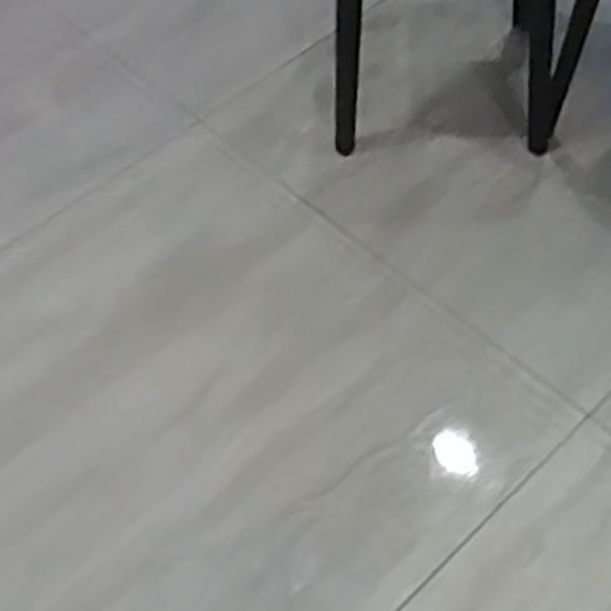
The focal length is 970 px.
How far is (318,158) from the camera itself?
1.480m

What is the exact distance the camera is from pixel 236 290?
139.6cm

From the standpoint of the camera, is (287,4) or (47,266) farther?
(287,4)

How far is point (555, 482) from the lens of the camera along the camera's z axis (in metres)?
1.154

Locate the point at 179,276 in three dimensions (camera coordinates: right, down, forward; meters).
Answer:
(-0.184, -0.043, 1.443)

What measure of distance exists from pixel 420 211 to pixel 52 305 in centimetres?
55.3

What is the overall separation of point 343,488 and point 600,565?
31.4 centimetres

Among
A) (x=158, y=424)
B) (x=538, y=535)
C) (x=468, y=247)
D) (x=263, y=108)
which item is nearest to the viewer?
(x=538, y=535)

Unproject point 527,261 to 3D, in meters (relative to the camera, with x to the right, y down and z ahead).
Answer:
(0.316, -0.062, 1.361)

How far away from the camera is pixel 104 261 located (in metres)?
1.475

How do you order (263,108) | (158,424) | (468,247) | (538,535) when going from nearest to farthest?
1. (538,535)
2. (158,424)
3. (468,247)
4. (263,108)

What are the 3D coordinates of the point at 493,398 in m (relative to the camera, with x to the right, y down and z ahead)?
(0.242, 0.119, 1.232)

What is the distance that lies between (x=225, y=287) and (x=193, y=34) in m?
0.590

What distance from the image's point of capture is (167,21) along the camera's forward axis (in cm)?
180.3

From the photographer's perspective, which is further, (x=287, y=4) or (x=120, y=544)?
(x=287, y=4)

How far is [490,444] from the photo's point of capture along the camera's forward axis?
3.906 ft

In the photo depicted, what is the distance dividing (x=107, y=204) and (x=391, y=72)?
0.502 metres

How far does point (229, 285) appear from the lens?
140.3 cm

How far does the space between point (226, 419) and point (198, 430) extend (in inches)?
1.48

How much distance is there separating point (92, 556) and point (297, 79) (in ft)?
2.613

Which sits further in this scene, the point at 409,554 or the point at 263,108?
the point at 263,108

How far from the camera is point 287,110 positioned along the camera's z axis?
5.028 feet

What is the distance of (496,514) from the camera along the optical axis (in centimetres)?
113.5
